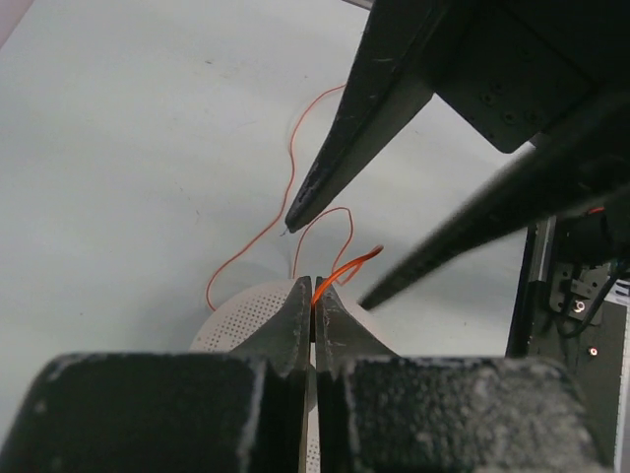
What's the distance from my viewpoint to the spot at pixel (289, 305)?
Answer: It's about 11.2 cm away.
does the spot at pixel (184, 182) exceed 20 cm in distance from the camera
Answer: yes
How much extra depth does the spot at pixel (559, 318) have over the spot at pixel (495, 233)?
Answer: Something like 36.0 cm.
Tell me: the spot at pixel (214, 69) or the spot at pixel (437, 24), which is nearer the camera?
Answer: The spot at pixel (437, 24) is nearer.
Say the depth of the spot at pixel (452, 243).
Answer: The depth is 10.8 cm.
